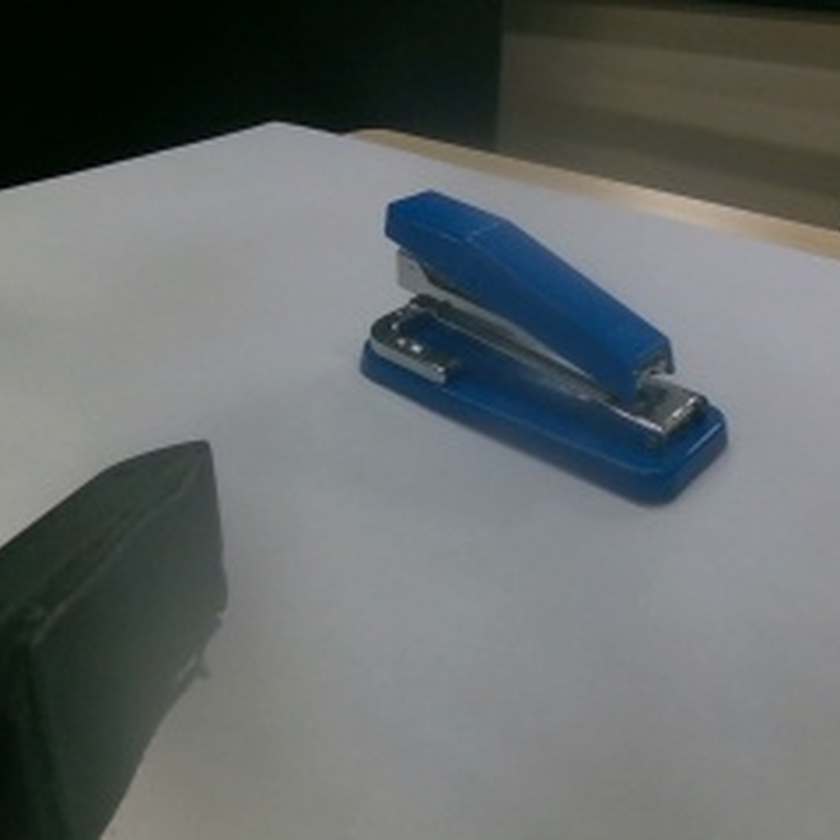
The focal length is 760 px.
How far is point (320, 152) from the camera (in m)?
0.532
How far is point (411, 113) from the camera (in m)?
1.155
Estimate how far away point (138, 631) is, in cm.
7.2
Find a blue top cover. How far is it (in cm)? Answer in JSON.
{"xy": [502, 271], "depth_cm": 24.4}
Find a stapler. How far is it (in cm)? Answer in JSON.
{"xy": [512, 348], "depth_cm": 25.6}
